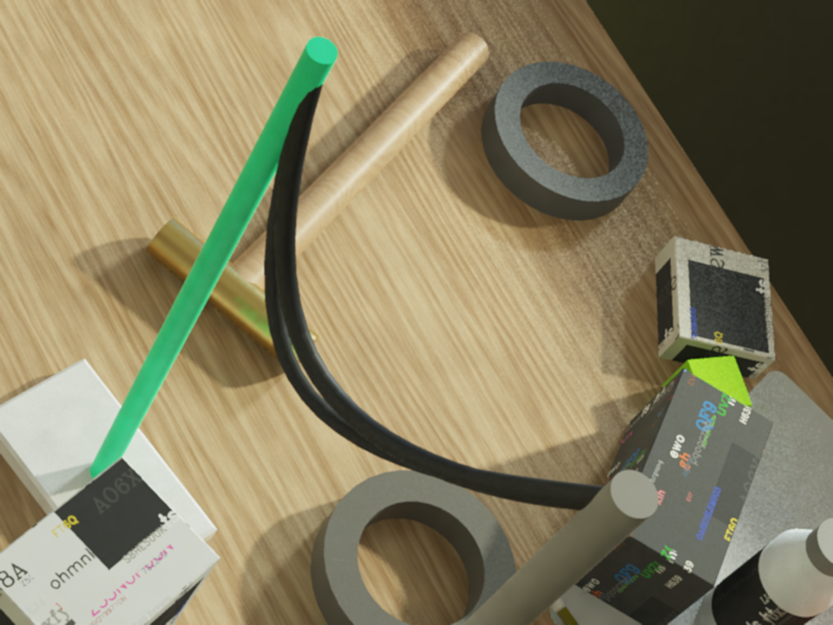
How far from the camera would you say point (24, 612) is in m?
0.847

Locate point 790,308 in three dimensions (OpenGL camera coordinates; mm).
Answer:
(353, 4, -1840)

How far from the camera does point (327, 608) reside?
106.9cm

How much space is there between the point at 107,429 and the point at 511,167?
0.342 meters

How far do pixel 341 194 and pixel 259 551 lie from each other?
0.781 feet

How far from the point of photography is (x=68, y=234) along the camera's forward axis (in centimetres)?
113.9

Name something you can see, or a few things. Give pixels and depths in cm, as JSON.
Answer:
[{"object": "box", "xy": [696, 498], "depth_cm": 111.4}]

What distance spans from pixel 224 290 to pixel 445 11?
31.1 cm

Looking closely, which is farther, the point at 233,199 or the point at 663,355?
the point at 663,355

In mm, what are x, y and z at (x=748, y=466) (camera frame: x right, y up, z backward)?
(194, -90, -1139)

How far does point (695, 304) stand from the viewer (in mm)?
1246

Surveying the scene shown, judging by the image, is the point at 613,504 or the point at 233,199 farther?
the point at 233,199

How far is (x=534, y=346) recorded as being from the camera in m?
1.220

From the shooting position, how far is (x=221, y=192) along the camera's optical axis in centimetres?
119.3

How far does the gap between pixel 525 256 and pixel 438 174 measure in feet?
0.255

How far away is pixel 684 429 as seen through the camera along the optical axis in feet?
3.728

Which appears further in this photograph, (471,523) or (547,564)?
(471,523)

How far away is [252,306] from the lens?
1.130 m
